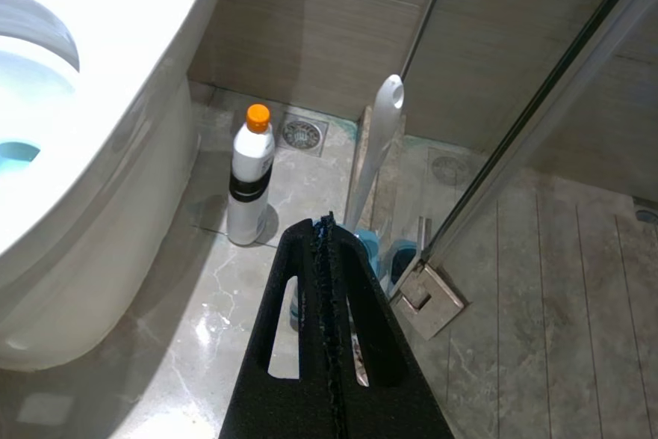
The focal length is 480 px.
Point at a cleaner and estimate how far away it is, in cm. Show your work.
Pixel: (249, 178)
Endpoints: (230, 173), (270, 177)
Apparent span = sqrt((270 - 230)^2 + (177 - 173)^2) = 40 px
Physical span: about 6.1 cm
Depth = focal length * physical span / apparent span = 480 * 6.1 / 40 = 73.2 cm
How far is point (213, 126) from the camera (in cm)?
100.3
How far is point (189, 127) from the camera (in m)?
0.88
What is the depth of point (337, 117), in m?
1.05
